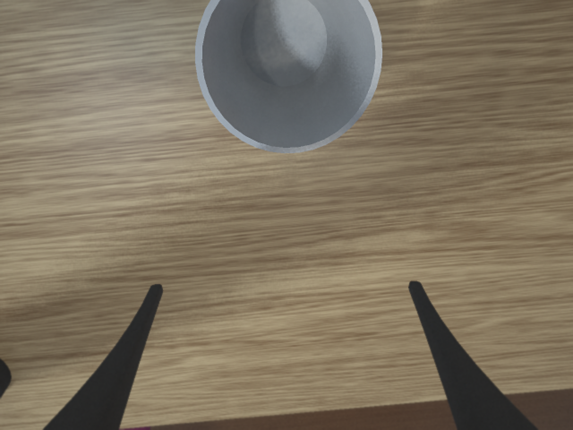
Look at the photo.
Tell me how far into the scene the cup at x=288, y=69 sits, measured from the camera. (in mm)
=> 241 millimeters
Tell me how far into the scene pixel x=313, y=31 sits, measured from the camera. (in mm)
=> 231 millimeters
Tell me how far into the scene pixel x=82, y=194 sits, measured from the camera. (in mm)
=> 287 millimeters
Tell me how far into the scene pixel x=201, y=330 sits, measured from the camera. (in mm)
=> 368 millimeters
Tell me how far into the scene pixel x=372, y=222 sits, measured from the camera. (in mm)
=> 310 millimeters
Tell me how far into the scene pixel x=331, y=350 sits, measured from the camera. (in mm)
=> 391 millimeters
